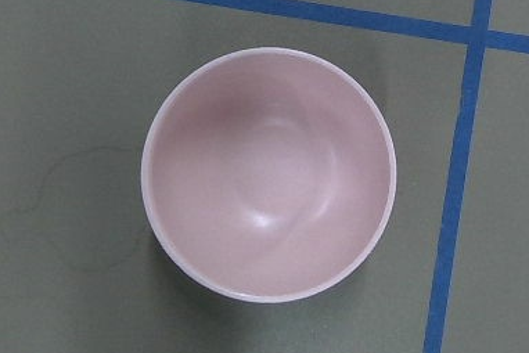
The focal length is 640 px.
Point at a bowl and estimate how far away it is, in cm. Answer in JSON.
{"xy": [267, 176], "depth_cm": 36.2}
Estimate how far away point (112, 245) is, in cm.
36.1
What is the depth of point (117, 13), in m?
0.362
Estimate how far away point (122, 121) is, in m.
0.362
